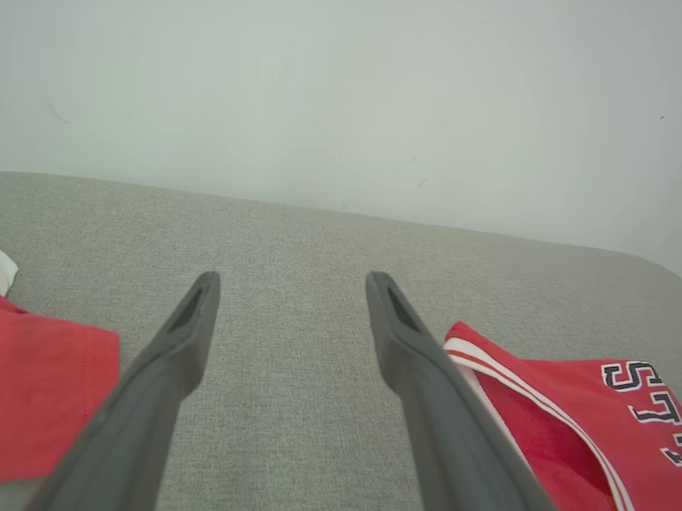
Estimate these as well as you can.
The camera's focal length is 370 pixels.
The difference in camera distance, the spot at column 344, row 23 minus the spot at column 94, row 354, is 28.2 centimetres.
From the lens, the spot at column 18, row 485 is about 15.0 centimetres away.
The spot at column 189, row 37 lies at roughly 44.0 centimetres from the camera.
By my estimate, the spot at column 566, row 349 is 34.4 centimetres from the camera.
Along the camera's viewing axis, the spot at column 538, row 227 is 75.5 centimetres out.
The segment joining the spot at column 18, row 485 and the spot at column 538, row 227 has a length of 81.4 centimetres.
The distance between the lens and the spot at column 30, row 141 is 46.3 centimetres.
